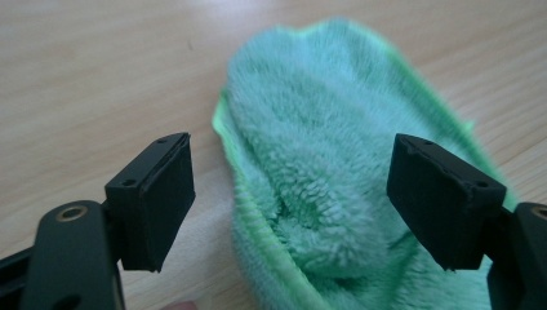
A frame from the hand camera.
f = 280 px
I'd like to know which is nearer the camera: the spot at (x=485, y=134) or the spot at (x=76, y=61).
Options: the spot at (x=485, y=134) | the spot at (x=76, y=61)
the spot at (x=485, y=134)
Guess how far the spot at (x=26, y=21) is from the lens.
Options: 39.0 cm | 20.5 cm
20.5 cm
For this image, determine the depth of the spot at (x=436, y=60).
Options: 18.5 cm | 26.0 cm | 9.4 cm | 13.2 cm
18.5 cm
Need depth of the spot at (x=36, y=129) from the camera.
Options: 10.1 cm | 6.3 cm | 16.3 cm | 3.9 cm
16.3 cm
